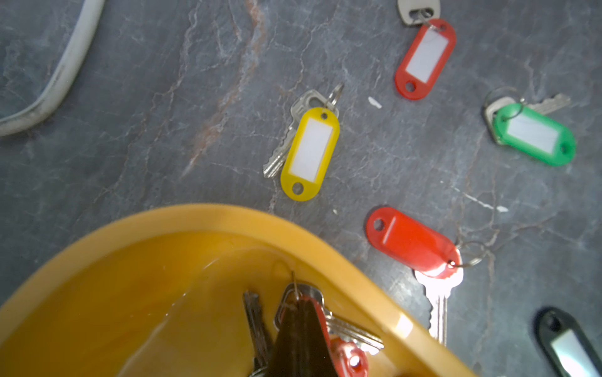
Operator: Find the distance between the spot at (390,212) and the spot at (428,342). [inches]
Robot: About 3 in, straight-line.
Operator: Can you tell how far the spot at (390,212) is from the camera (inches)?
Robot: About 4 in from the camera.
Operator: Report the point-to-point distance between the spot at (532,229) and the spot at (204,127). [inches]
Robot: They're about 7 in apart.
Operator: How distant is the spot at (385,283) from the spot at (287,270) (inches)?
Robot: It's about 2 in.
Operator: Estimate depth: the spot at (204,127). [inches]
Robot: 5 in or so.
